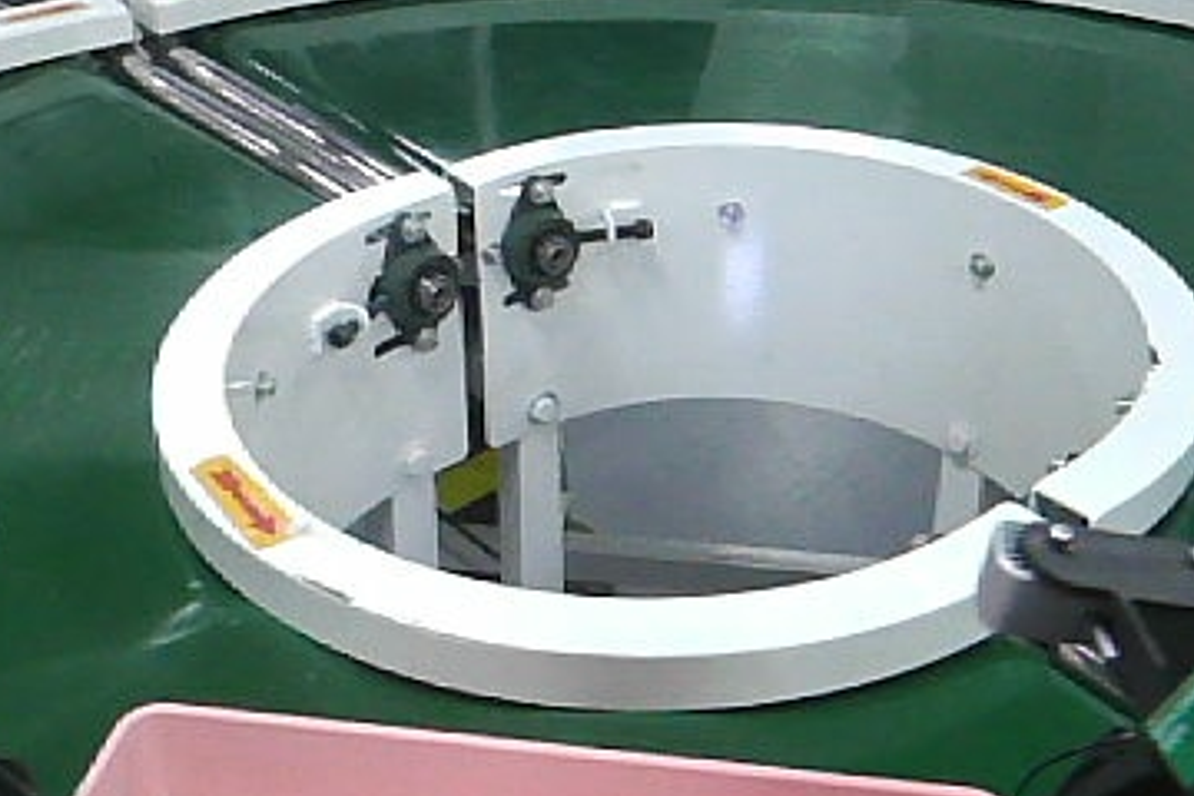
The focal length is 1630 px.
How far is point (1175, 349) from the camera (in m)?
0.97
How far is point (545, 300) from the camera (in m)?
1.25
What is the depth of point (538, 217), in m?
1.21
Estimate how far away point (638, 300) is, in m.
1.30
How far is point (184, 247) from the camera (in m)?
1.17
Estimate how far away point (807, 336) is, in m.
1.30
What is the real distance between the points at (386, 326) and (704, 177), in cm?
27.7
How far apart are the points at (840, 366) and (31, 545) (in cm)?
65.5
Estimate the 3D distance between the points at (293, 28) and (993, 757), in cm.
113.2
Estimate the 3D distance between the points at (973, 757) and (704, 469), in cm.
158.4
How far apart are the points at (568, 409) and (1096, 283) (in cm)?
43.9
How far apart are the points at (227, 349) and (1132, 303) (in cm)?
56.0
